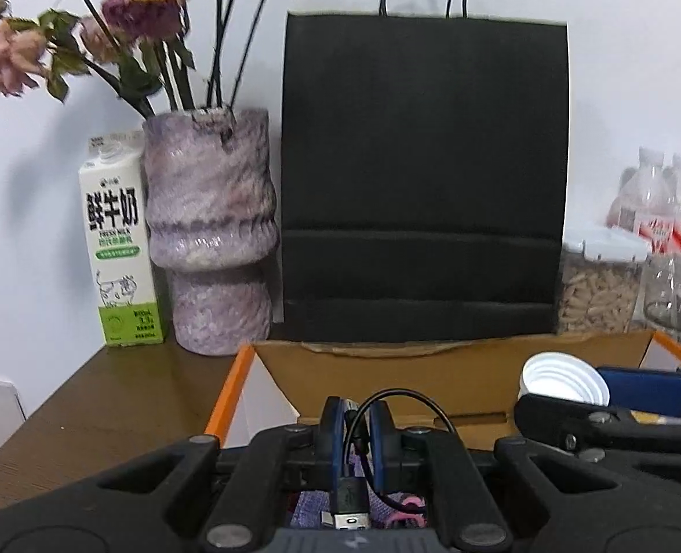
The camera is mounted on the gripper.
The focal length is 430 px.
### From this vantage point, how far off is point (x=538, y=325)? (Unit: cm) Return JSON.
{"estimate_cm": 38.3}

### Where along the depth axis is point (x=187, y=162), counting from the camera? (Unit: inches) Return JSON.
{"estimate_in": 14.0}

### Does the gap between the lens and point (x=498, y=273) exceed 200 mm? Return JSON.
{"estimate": true}

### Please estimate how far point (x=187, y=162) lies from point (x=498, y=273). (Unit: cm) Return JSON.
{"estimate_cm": 29.6}

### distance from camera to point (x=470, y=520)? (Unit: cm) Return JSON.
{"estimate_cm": 6.0}

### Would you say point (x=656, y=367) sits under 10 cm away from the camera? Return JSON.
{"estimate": false}

